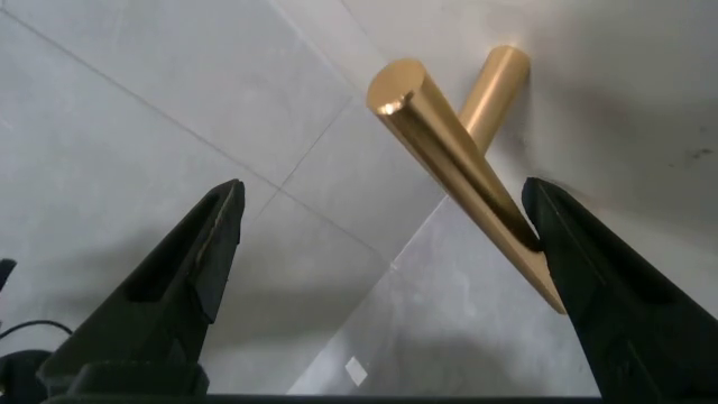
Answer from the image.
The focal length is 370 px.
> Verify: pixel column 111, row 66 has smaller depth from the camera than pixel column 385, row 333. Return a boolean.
True
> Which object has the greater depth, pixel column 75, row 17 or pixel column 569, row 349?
Pixel column 569, row 349
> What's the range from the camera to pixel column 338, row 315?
About 842 millimetres
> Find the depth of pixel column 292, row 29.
About 483 millimetres
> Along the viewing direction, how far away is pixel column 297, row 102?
About 537 millimetres
